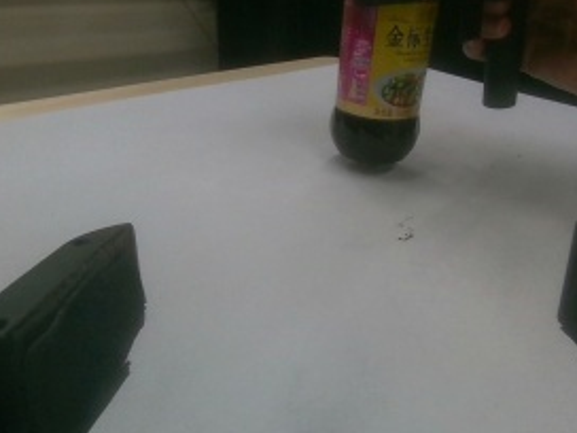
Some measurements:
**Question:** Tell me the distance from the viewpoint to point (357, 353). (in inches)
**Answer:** 7.7 inches

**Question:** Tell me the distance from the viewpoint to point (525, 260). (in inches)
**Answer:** 10.5 inches

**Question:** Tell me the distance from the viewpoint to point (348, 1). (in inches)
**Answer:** 11.3 inches

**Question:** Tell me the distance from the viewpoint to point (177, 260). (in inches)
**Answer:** 9.5 inches

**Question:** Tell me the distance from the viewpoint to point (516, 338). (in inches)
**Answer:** 8.3 inches

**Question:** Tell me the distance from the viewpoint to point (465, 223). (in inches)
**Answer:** 11.7 inches

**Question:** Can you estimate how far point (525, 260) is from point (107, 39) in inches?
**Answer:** 62.7 inches

